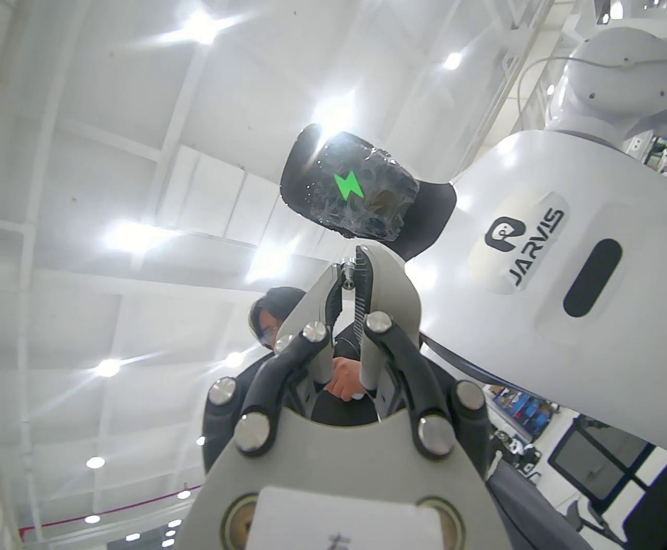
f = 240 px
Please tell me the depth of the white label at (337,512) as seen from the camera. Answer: 4.5 cm.
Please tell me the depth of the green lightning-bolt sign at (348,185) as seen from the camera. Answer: 37.1 cm.
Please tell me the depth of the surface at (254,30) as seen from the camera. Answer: 224.0 cm.
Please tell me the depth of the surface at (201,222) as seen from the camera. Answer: 276.3 cm.
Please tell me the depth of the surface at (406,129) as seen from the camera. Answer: 335.2 cm.
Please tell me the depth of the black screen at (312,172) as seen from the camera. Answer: 37.9 cm.
